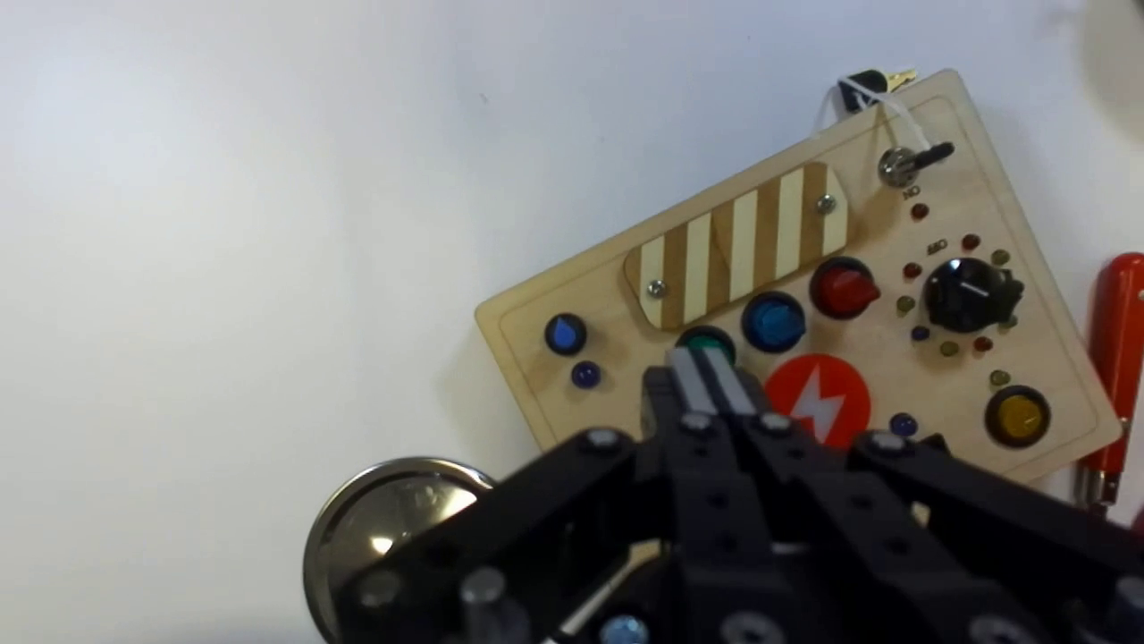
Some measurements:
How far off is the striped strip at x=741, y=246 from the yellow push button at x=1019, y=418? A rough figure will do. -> Approx. 4 in.
